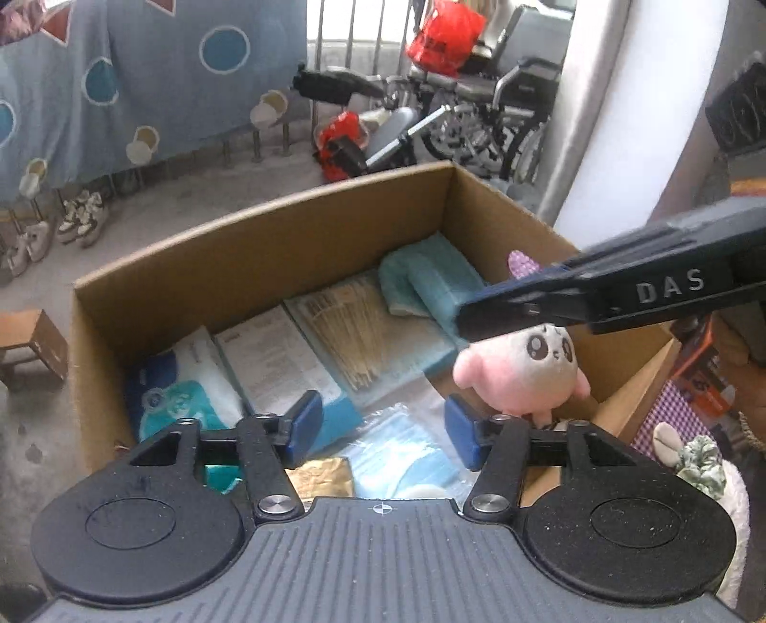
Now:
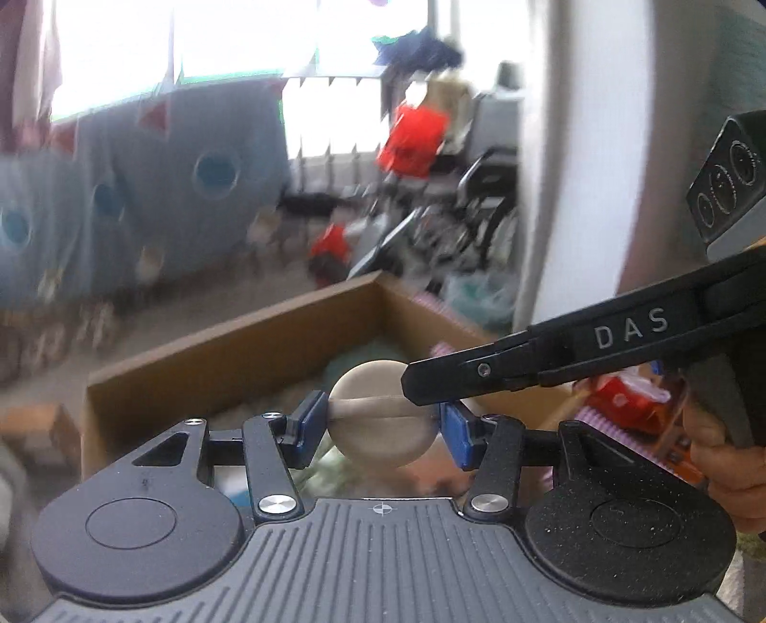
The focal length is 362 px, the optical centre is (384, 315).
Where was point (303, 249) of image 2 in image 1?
[309, 134]
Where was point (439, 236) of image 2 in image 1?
[464, 136]
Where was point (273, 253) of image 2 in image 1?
[277, 135]
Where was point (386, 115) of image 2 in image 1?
[412, 9]
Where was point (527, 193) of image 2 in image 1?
[565, 110]
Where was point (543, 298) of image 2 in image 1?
[565, 217]
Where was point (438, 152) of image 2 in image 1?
[472, 53]
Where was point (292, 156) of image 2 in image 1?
[308, 38]
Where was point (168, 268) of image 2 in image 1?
[162, 150]
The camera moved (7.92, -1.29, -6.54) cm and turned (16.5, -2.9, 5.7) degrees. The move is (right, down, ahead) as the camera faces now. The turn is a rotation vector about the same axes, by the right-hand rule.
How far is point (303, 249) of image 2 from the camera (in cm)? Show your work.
Match in image 1: (309, 134)
Lens distortion: too large to triangulate
Depth by eye ≈ 176.0 cm
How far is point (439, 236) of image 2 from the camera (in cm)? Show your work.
Match in image 1: (464, 136)
Lens distortion: too large to triangulate
Depth by eye ≈ 116.8 cm
